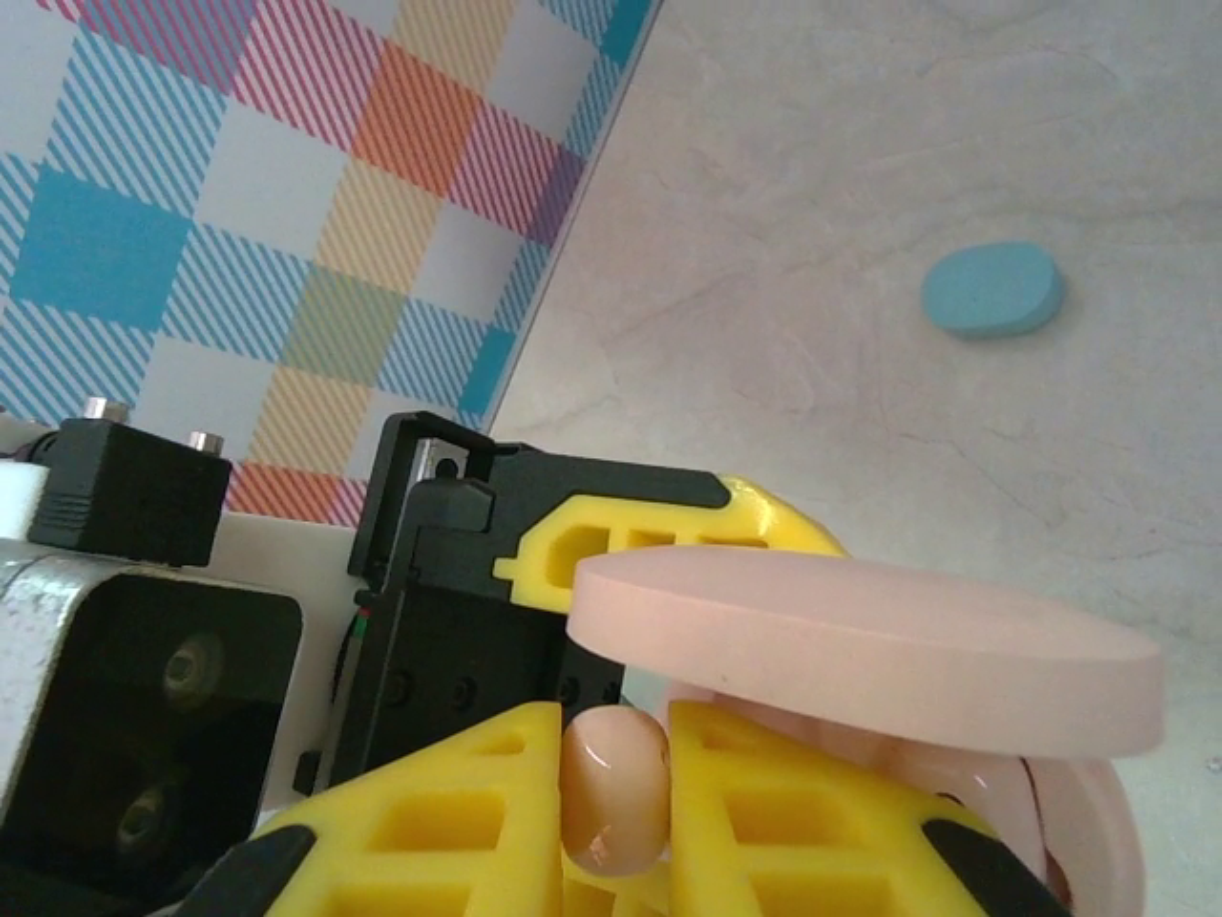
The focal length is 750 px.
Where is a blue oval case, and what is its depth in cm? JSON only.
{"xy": [993, 293], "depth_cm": 34.5}
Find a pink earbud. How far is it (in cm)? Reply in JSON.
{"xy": [615, 782], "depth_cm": 7.8}
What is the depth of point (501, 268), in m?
0.69
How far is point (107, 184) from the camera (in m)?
0.49
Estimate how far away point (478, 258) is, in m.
0.67
